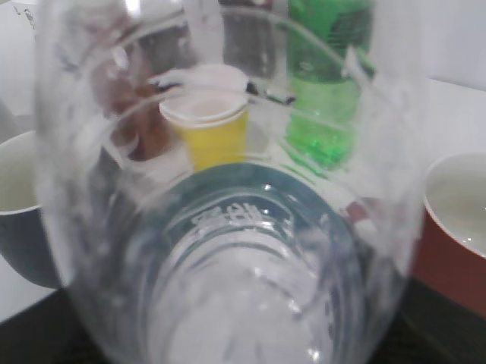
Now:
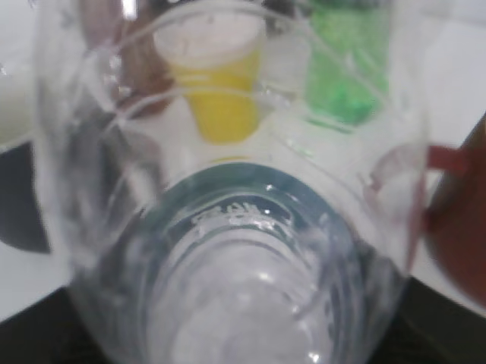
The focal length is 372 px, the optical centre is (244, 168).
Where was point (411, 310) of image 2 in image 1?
on the gripper
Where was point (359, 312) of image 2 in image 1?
on the gripper
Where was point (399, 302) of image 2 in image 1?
on the gripper
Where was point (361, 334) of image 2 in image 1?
on the gripper
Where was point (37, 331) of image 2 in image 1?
on the gripper
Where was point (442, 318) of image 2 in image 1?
on the gripper
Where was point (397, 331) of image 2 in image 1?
on the gripper
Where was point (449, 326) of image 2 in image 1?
on the gripper
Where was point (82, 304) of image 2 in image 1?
on the gripper
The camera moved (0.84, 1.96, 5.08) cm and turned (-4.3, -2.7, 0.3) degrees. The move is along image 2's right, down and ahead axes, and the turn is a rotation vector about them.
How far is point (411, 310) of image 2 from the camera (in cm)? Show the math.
Match in image 1: it moves with the camera, so can't triangulate
Estimated depth ≈ 6.9 cm
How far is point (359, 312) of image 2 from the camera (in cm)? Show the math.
Match in image 1: it moves with the camera, so can't triangulate
Estimated depth ≈ 7.8 cm
